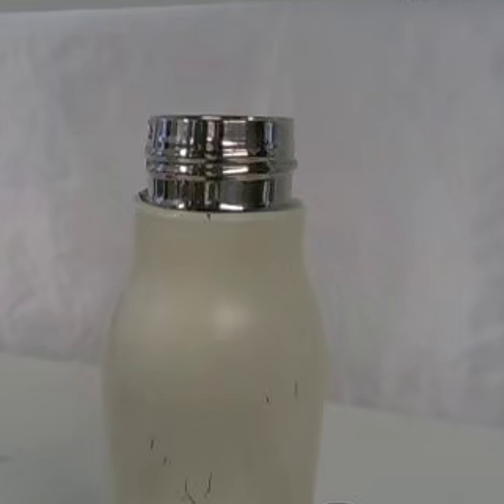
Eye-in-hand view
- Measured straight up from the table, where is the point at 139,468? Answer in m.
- 0.138m
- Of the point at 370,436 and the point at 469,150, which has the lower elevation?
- the point at 370,436
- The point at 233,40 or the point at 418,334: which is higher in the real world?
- the point at 233,40
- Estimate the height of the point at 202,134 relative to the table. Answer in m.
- 0.222m
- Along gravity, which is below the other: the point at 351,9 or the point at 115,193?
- the point at 115,193
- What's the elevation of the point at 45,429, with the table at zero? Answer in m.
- 0.000m
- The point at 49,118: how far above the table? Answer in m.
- 0.215m
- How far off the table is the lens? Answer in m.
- 0.229m
